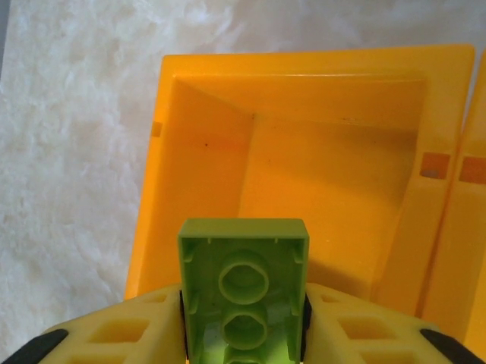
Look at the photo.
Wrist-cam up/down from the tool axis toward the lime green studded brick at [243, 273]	up
